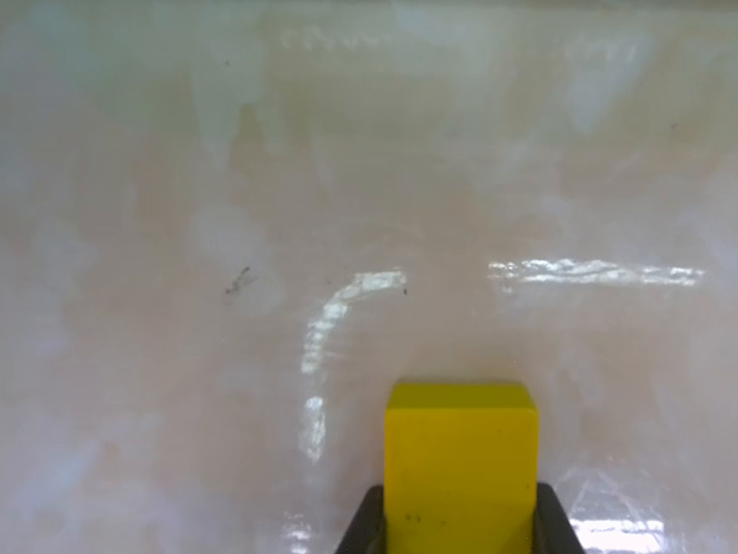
the yellow block at pixel (x=458, y=439) observed depth	8 cm
spatial distance the surface at (x=401, y=152) to the yellow block at pixel (x=458, y=439)	6 cm
real distance the surface at (x=331, y=482) to the surface at (x=560, y=147)	9 cm
measured depth of the surface at (x=331, y=482)	10 cm
d(the surface at (x=218, y=323), the surface at (x=696, y=306))	11 cm
